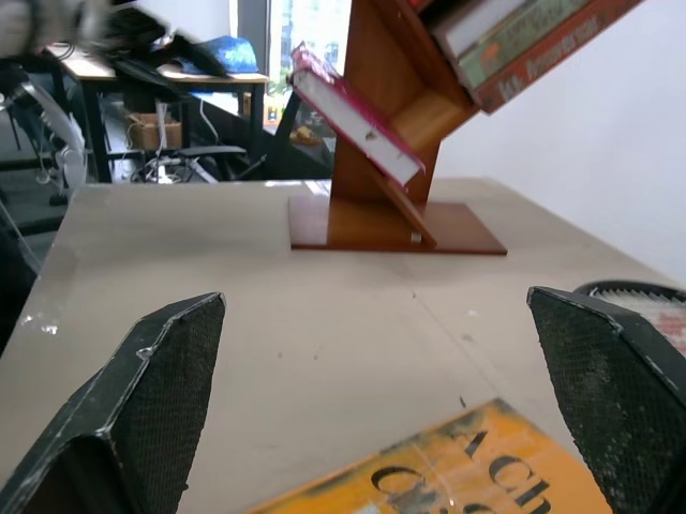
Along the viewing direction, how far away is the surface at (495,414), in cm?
31 cm

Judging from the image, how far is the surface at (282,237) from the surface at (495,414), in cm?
35 cm

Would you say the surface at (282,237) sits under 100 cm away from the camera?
Yes

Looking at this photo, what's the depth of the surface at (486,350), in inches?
16 in

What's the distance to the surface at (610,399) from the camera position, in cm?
7 cm

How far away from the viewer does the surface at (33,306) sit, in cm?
40 cm

